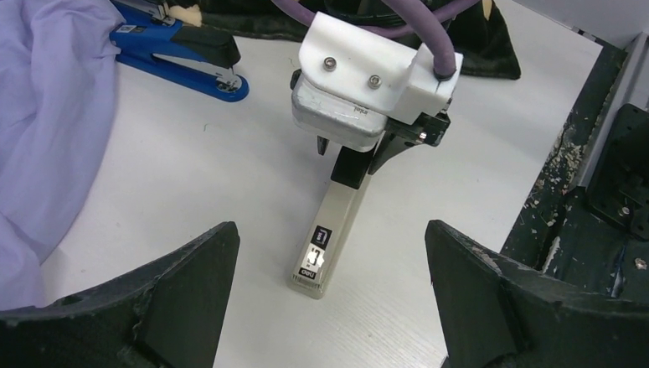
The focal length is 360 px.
* **the point at [186, 343] z distance from camera:** 0.097 metres
* **viewer distance to the point at [499, 319]:** 0.081 metres
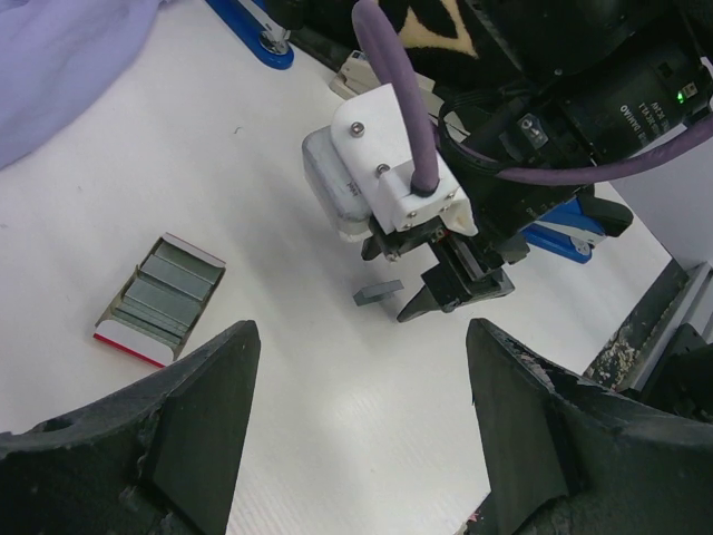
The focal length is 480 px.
* **the point at [303, 145] z distance from camera:** 0.181 metres
* **viewer distance to the point at [40, 40]:** 0.268 metres
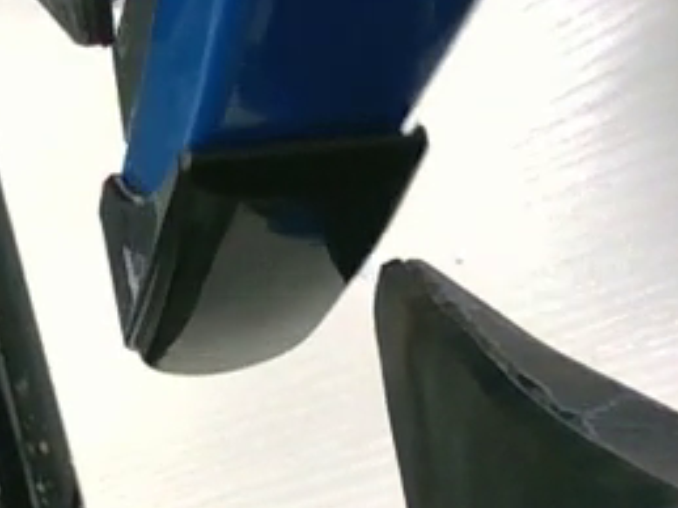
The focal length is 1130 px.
* **the point at [482, 454] z distance from camera:** 0.108 metres
* **viewer distance to the point at [312, 307]:** 0.143 metres
